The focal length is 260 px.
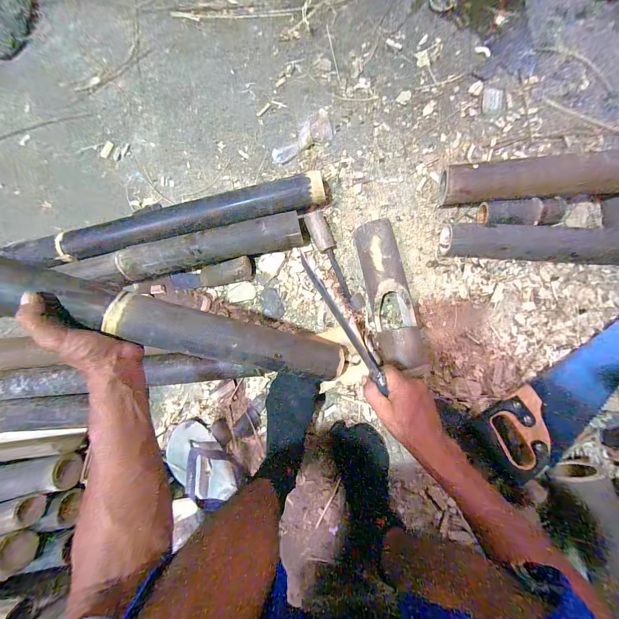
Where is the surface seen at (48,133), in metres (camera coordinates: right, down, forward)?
(-0.637, -0.428, 0.644)

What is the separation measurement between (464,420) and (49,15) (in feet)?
4.354

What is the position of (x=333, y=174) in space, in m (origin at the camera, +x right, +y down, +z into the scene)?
(0.053, -0.300, 0.587)

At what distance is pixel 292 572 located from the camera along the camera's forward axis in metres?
0.503

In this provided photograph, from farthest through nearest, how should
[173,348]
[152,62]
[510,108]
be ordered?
[152,62] > [510,108] > [173,348]

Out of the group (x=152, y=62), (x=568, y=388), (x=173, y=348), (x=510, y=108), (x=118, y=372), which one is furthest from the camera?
(x=152, y=62)

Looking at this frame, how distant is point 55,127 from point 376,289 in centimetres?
86.0

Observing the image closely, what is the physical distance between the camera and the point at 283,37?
622 millimetres

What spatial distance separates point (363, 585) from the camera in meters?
0.427

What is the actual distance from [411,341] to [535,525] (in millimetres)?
334

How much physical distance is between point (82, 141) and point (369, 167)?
2.243 ft

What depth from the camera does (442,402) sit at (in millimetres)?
518

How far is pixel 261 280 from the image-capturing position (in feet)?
1.897

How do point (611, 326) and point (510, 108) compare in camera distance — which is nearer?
point (611, 326)

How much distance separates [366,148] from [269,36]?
364 mm

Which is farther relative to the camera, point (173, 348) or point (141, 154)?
point (141, 154)

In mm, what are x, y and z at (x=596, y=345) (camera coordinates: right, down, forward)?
(538, 67, 495)

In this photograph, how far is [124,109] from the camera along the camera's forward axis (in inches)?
25.06

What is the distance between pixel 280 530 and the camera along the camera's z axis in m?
0.529

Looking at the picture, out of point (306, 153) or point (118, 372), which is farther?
point (306, 153)

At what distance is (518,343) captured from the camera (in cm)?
52.5

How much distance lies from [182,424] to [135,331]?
28.1cm

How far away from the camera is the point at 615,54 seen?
55.5 centimetres
